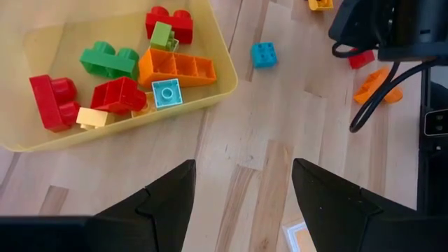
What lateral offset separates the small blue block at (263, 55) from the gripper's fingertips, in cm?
right: 4.6 cm
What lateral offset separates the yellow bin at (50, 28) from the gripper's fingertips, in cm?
left: 25.3 cm
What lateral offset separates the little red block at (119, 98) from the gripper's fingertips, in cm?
left: 13.3 cm
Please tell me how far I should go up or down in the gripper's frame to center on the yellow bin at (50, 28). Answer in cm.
up: 7.9 cm
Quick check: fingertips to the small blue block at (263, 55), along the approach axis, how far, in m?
0.264 m
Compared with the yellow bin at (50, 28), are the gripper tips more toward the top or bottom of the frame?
bottom
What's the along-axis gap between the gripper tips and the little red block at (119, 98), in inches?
6.2 in
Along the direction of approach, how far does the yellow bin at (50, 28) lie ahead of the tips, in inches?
9.4 in
